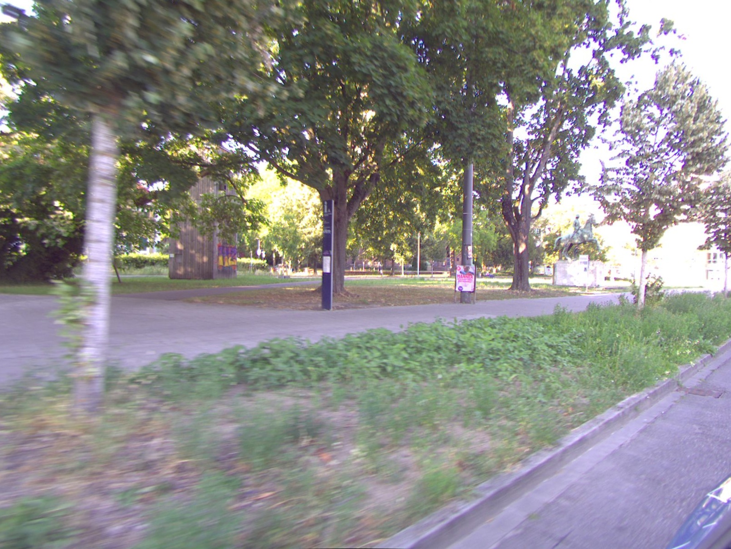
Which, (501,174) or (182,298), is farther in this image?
(501,174)

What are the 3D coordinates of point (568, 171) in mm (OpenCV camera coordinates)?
(10755, -5255, 24202)

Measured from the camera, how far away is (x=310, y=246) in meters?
45.7

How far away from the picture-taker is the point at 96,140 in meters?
3.53

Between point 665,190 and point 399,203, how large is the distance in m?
12.9

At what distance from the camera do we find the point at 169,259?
92.7ft

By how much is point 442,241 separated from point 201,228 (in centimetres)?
4111

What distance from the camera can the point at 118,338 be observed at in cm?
719

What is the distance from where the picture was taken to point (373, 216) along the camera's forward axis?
82.0 feet

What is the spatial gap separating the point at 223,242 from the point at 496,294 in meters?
17.7

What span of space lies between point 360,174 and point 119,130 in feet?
41.0

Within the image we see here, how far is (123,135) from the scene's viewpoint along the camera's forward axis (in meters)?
3.63

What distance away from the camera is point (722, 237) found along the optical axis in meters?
22.8

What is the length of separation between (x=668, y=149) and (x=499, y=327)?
904 centimetres

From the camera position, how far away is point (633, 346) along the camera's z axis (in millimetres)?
7057

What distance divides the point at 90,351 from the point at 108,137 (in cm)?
379

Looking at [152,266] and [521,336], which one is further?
[152,266]

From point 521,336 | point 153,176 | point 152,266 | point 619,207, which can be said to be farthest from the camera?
point 152,266

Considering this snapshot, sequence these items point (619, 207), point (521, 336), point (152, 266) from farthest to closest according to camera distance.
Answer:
point (152, 266)
point (619, 207)
point (521, 336)

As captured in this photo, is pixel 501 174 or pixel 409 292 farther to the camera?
pixel 501 174

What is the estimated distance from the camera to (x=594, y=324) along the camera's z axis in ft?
30.7

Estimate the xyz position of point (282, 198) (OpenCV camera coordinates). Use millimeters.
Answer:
(-8509, -7457, 46125)

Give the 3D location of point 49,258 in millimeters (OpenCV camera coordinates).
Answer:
(-13941, -663, 19711)
